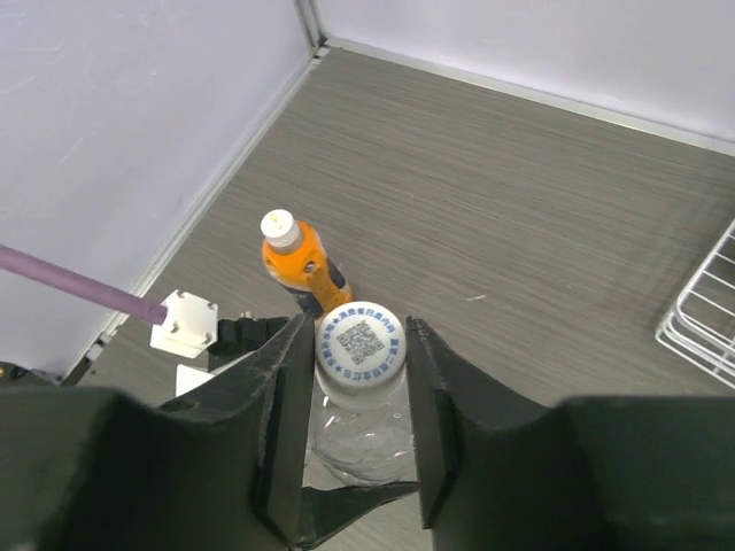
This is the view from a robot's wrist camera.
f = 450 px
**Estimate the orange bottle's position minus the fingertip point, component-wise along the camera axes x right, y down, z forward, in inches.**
(-2.5, -1.2, 10.6)

